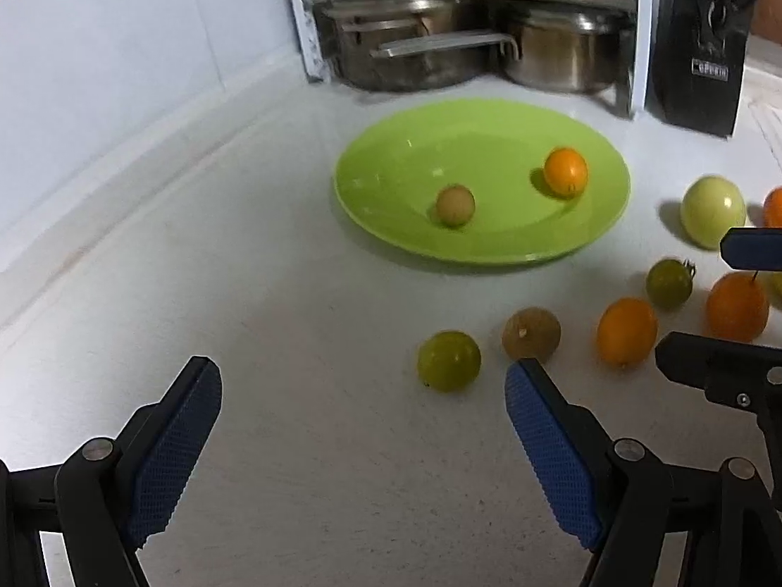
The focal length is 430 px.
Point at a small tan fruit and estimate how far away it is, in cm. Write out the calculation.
Position in the image: (454, 205)
Edge pixels: (448, 187), (461, 227)
Size in pixels = sqrt((461 - 448)^2 + (227 - 187)^2) = 42 px
Real size: about 2.7 cm
Depth = focal length * real size / size in pixels = 430 * 2.7 / 42 = 27.6 cm
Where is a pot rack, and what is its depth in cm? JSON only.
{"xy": [640, 37], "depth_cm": 30.3}
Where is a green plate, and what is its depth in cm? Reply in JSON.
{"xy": [389, 150], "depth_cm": 35.9}
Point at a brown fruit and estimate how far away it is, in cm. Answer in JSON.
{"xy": [532, 333], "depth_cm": 18.8}
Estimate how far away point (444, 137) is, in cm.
37.4
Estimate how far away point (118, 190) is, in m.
0.361
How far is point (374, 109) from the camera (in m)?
0.461
